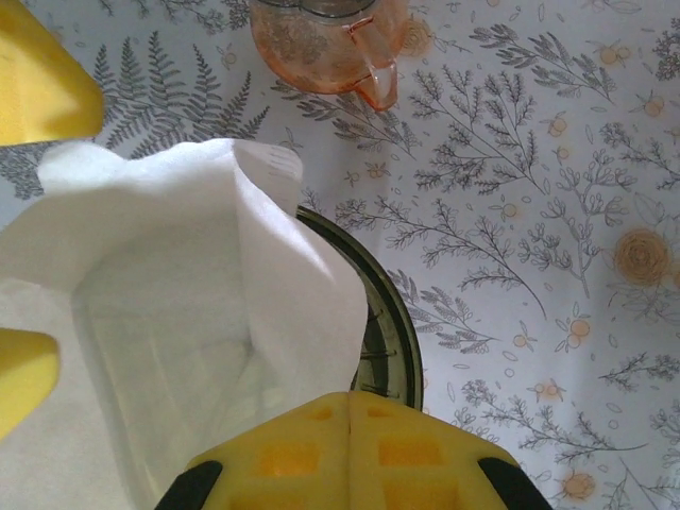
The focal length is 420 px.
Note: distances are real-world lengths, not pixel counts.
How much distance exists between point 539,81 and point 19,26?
292mm

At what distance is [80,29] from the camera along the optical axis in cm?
28.8

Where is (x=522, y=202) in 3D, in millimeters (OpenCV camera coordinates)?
(123, -36, 284)

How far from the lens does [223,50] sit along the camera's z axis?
0.29 m

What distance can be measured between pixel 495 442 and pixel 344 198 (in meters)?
0.20

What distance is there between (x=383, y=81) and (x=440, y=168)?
3.39 inches

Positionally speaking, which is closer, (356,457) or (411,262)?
(356,457)

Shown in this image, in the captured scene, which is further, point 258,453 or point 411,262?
point 411,262

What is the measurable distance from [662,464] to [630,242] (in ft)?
0.50

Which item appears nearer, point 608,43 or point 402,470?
point 402,470

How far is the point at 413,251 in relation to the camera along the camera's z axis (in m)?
0.28

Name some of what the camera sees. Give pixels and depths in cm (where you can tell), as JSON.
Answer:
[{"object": "orange jug", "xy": [324, 37]}, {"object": "table", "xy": [553, 213], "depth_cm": 28.4}, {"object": "green dripper", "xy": [390, 329]}, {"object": "filter", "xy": [202, 287]}]

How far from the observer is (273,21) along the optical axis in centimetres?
28.7

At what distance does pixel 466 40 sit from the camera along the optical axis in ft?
0.94

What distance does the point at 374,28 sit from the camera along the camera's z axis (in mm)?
214

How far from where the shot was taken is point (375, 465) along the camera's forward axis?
0.06 m

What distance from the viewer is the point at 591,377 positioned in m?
0.28

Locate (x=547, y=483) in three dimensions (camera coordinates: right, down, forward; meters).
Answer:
(0.139, 0.156, 0.279)
